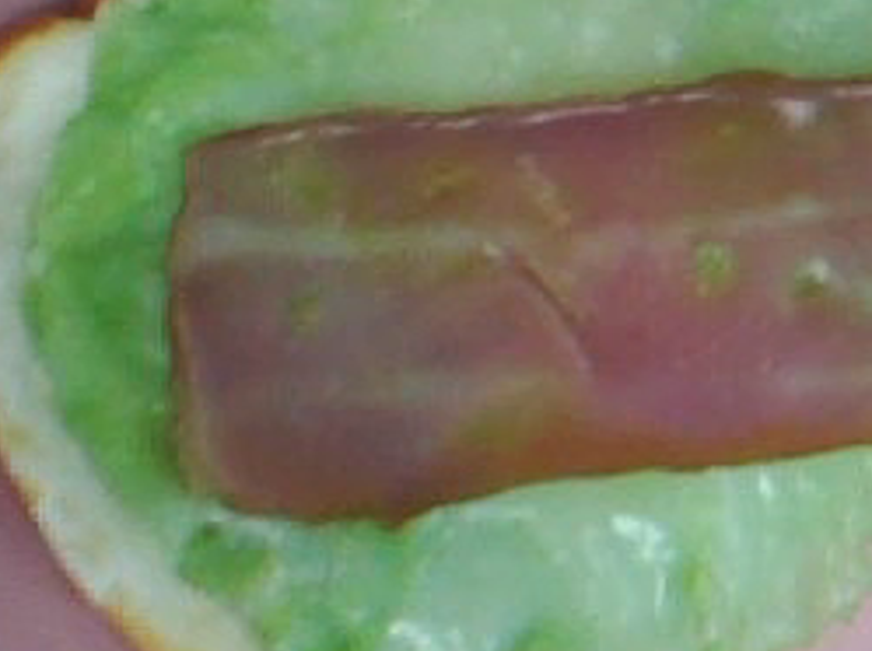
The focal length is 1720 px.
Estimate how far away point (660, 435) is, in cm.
19.2
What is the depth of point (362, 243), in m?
0.185
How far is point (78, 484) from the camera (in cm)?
18.9
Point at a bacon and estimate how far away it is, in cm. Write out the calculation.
Location: (730, 271)
Endpoints: (679, 88), (717, 464)
Apparent size = √((717 - 679)² + (464 - 88)²) = 378 px
Physical size ≈ 4.3 cm
Distance from the camera = focal length × physical size / apparent size = 1720 × 4.3 / 378 = 19.6 cm
